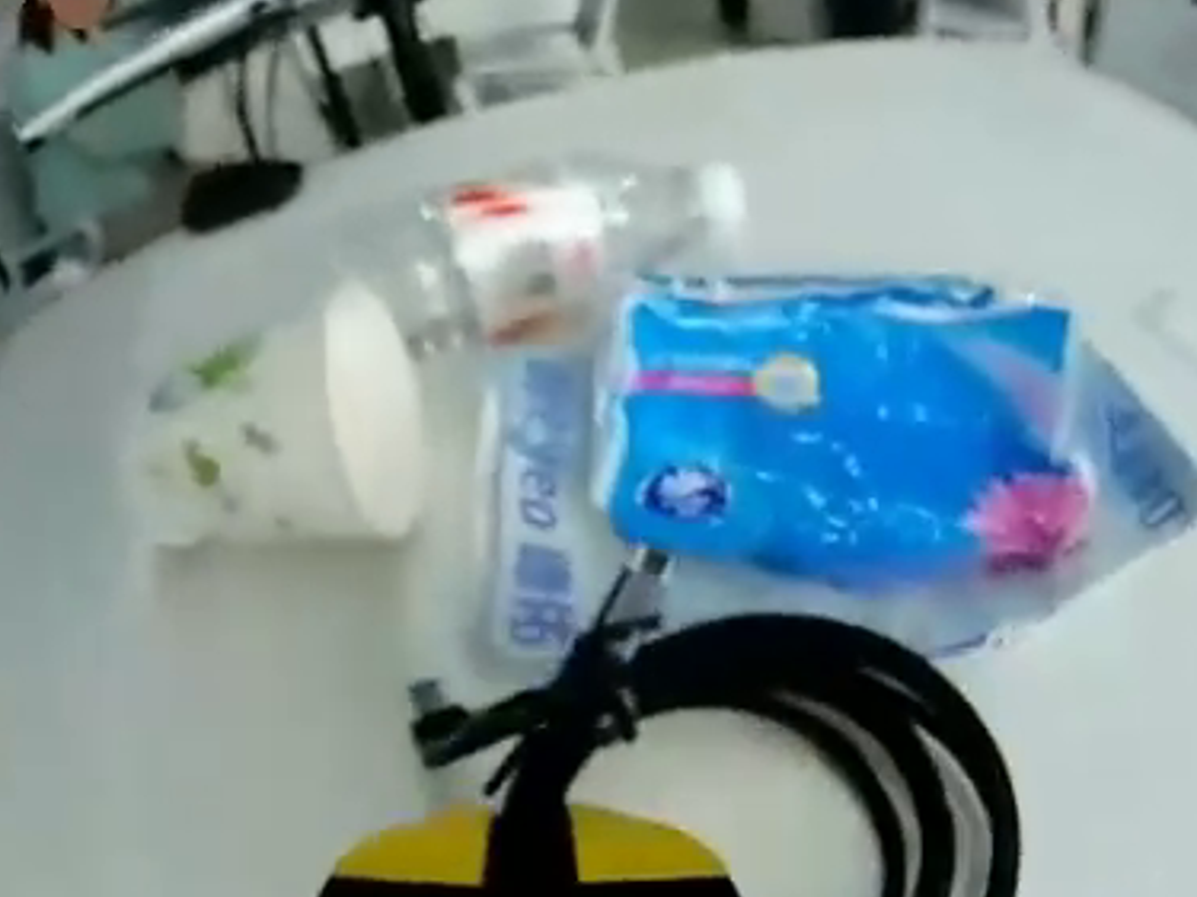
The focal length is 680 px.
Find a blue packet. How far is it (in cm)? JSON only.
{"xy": [853, 435], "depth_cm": 16.0}
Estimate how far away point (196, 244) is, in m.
0.416
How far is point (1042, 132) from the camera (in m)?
0.338
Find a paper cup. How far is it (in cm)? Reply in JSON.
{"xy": [288, 435], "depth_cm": 16.0}
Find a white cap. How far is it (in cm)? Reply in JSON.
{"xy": [719, 186], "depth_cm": 23.1}
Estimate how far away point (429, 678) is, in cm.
16.7
